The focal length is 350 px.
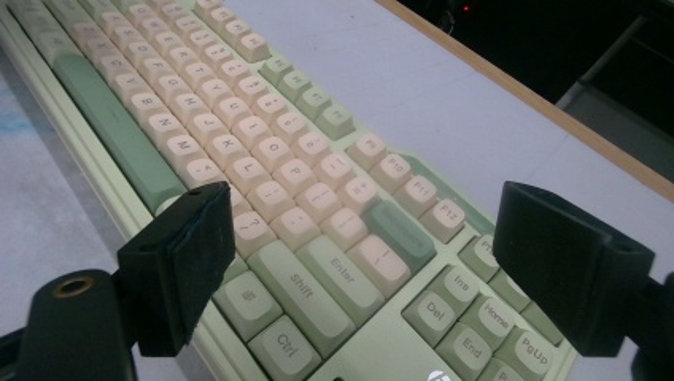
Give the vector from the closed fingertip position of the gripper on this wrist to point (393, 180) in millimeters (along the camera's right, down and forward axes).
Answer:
(22, -12, 72)

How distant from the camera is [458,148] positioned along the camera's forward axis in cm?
28.6

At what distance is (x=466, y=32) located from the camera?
1740 mm

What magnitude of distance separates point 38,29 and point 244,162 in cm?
15.1

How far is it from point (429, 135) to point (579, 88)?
1.447 metres

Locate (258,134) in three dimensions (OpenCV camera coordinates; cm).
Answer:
(-4.2, -3.0, 18.7)

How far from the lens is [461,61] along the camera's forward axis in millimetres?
403

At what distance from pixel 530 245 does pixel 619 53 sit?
1604 mm

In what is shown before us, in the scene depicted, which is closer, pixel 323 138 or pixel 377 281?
pixel 377 281

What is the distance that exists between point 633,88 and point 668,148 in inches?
10.21

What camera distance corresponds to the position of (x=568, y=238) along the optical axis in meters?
0.075

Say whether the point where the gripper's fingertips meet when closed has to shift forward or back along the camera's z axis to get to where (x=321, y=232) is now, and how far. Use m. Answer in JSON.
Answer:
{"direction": "forward", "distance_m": 0.051}

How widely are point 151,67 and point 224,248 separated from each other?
6.28 inches

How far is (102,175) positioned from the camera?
0.521 feet

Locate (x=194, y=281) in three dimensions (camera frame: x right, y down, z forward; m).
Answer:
(-0.030, 0.020, 0.074)

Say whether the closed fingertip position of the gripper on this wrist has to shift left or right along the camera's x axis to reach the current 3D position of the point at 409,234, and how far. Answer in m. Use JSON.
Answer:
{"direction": "right", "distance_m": 0.026}

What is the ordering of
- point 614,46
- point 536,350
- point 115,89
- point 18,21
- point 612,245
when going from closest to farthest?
point 612,245 → point 536,350 → point 115,89 → point 18,21 → point 614,46

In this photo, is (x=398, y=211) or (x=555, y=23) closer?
(x=398, y=211)

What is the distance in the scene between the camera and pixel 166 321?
2.57 inches

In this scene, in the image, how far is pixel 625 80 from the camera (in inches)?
49.91

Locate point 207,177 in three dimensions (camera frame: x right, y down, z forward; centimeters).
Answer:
(-6.0, -0.6, 16.1)

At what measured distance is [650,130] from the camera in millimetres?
1282

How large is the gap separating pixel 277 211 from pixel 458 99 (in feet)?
0.834

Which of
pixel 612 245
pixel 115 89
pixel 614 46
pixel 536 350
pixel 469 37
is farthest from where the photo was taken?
pixel 469 37

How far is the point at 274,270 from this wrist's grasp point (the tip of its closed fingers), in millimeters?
51

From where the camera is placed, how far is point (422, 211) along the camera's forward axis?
0.179 meters
